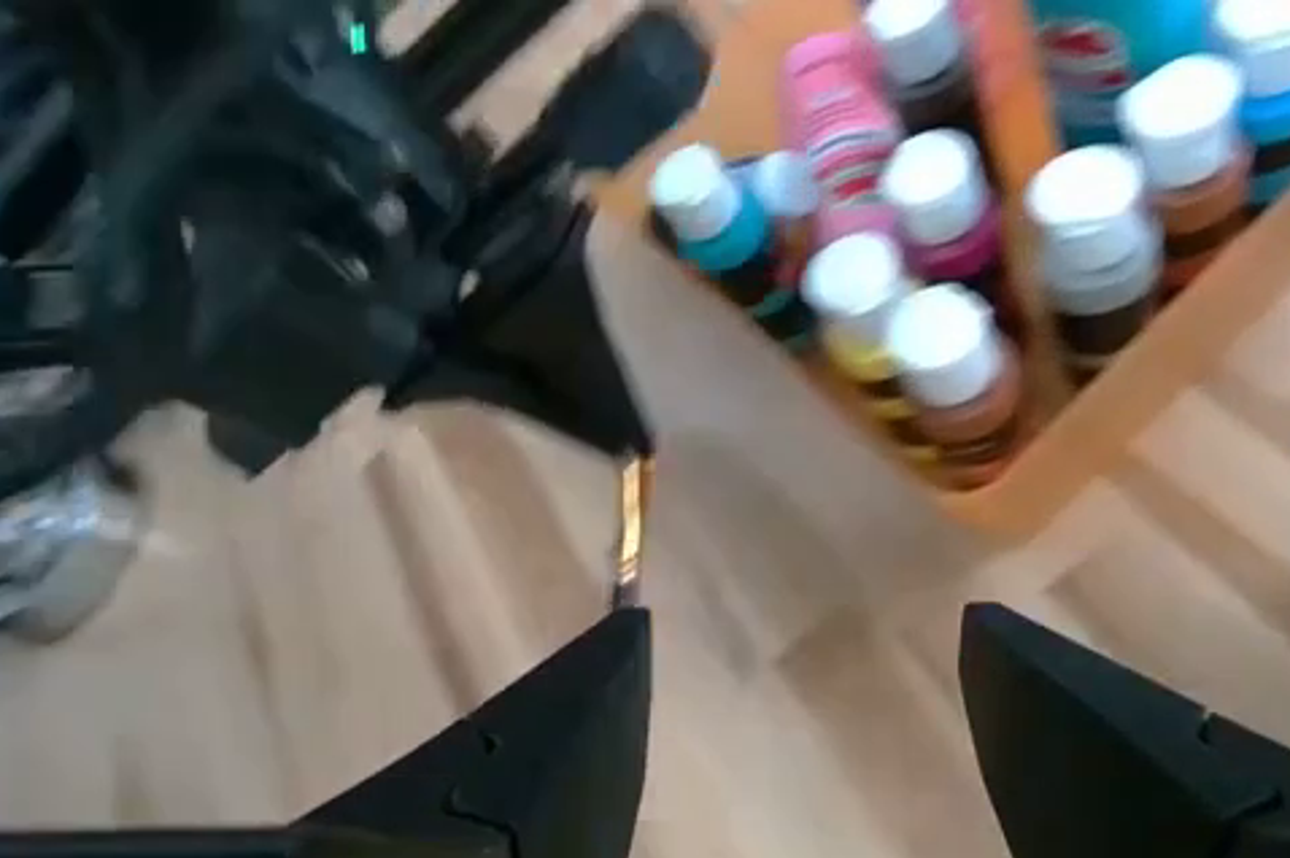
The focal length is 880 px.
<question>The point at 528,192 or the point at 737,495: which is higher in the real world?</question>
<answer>point at 528,192</answer>
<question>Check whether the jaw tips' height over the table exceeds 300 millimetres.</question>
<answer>no</answer>
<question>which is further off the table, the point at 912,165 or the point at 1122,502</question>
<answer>point at 912,165</answer>
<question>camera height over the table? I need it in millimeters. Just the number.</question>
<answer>300</answer>
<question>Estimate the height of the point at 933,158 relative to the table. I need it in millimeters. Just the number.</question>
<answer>99</answer>
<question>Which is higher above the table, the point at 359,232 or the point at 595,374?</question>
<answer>point at 359,232</answer>
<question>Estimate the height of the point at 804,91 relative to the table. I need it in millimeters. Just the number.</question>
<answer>49</answer>
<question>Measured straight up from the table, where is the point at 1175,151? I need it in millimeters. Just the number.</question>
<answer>94</answer>
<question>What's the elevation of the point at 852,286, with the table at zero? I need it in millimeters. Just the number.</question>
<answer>98</answer>
